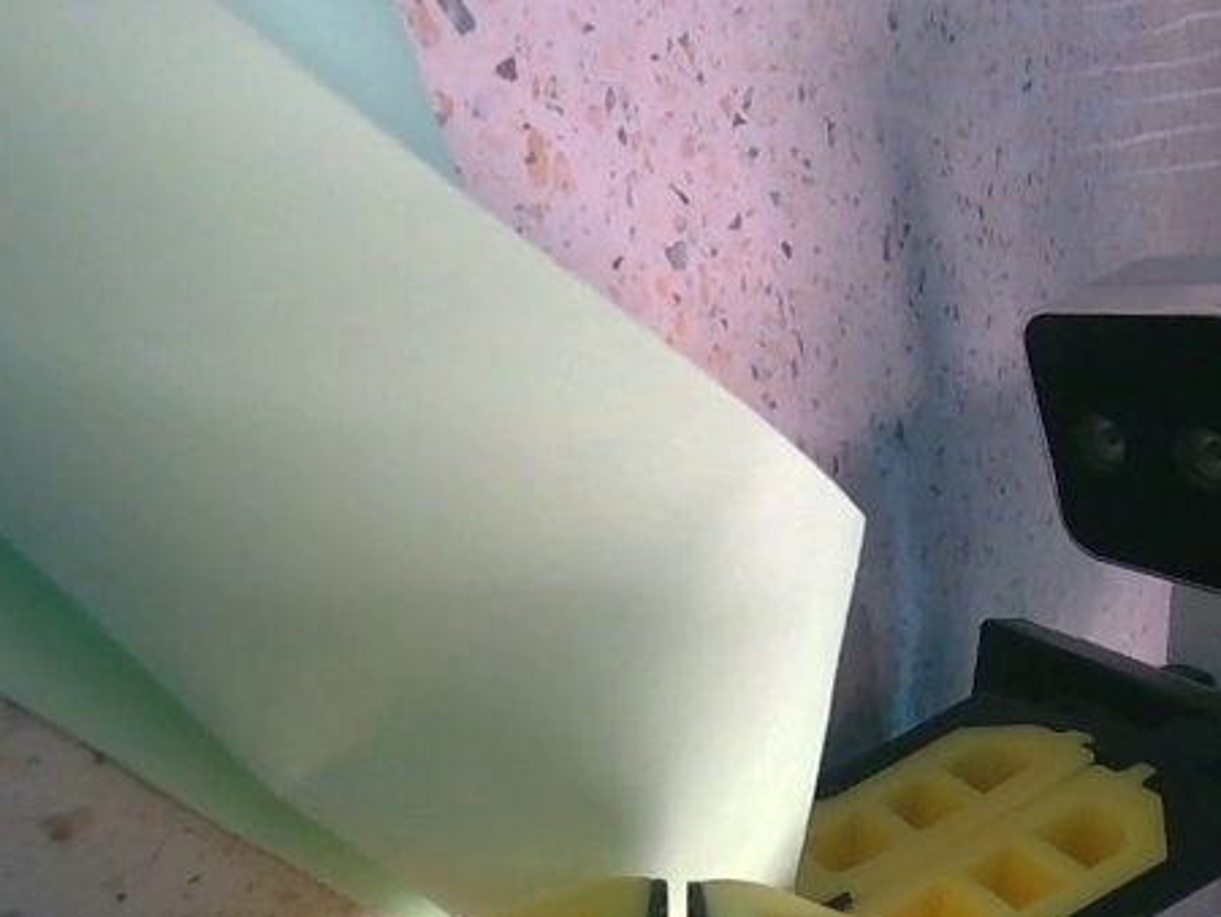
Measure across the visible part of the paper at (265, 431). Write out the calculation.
Physical span ≈ 3.9 cm
Edges: (108, 634), (453, 190)
Apparent span = sqrt((453 - 108)^2 + (634 - 190)^2) = 562 px
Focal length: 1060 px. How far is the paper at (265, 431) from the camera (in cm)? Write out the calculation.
Distance from the camera = focal length * physical span / apparent span = 1060 * 3.9 / 562 = 7.4 cm
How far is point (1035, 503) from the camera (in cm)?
25.6
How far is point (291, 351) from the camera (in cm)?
6.9
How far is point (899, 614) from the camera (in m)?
0.191
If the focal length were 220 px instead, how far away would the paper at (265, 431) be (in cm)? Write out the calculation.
Distance from the camera = focal length * physical span / apparent span = 220 * 3.9 / 562 = 1.5 cm
